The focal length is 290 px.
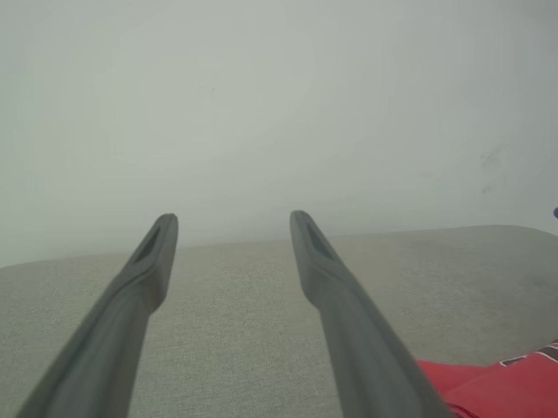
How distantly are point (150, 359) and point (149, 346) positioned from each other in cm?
1.4

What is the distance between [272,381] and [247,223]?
0.447m

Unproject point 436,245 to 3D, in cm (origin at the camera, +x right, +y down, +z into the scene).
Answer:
(27.0, 6.3, 52.0)

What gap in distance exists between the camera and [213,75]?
0.540 meters

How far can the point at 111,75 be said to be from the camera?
490mm

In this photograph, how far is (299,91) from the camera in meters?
0.599

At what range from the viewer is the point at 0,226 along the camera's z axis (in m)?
0.534

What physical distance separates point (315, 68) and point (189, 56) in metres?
0.256

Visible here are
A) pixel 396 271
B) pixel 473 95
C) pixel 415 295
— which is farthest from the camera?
pixel 473 95

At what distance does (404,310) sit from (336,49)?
50.7cm

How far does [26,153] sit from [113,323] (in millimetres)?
644

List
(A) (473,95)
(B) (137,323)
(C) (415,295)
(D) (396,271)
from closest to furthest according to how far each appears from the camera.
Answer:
(B) (137,323) < (C) (415,295) < (D) (396,271) < (A) (473,95)

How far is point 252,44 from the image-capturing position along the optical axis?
540mm

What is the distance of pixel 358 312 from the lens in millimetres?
68

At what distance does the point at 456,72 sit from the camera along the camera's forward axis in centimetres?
68.5

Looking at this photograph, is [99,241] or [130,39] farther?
[99,241]

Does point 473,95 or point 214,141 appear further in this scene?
point 473,95

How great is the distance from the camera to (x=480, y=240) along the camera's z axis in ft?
1.817

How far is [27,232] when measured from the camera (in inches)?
21.83

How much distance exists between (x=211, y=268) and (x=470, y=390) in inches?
12.26

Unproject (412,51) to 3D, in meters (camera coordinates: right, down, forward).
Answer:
(0.293, -0.344, 0.637)

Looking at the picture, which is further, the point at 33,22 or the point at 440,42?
the point at 440,42

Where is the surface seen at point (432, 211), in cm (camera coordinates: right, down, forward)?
(41.7, 0.4, 82.4)
